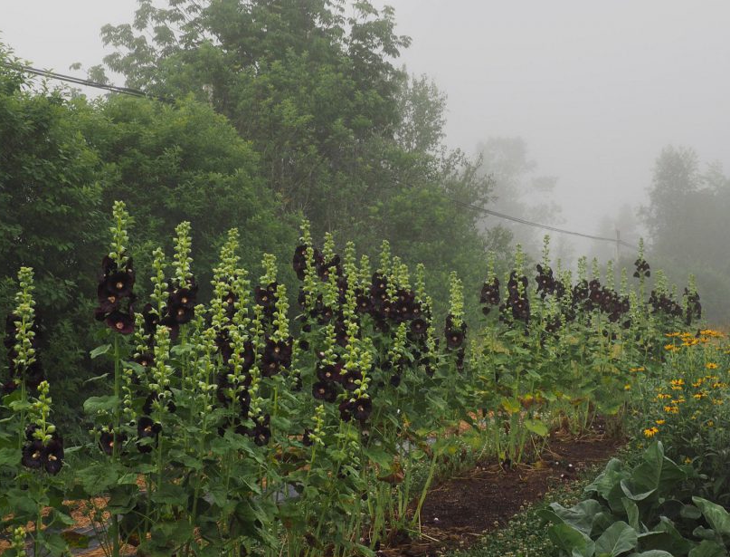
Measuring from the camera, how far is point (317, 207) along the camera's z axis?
67.7 feet

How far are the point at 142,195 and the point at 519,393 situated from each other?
776cm

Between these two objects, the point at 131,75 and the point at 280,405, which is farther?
the point at 131,75

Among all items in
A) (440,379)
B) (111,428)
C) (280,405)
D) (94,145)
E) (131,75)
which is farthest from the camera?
(131,75)

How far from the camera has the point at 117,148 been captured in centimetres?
1300

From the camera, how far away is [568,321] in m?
9.27

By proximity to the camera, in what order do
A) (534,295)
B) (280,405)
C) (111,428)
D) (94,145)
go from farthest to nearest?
(94,145), (534,295), (280,405), (111,428)

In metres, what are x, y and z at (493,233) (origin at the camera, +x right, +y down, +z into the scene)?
(4.73, -1.66, 28.72)

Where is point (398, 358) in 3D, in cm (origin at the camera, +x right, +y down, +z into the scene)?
(21, 51, 493)

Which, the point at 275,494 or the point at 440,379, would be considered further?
the point at 440,379

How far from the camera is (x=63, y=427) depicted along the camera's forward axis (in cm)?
879

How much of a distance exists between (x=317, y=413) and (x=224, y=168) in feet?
36.1

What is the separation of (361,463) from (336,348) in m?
0.72

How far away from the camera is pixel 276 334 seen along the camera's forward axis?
3.75 metres

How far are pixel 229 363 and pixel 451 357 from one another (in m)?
2.69

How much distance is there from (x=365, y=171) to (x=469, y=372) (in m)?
15.3

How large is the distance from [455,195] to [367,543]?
2240cm

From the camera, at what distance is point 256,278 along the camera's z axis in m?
14.1

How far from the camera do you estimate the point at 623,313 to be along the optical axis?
1040 cm

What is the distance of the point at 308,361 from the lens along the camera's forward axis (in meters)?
4.83

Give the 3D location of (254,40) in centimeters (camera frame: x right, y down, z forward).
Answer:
(-295, -634, 2060)

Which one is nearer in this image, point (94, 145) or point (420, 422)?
point (420, 422)

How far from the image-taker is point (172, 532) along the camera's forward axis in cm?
275
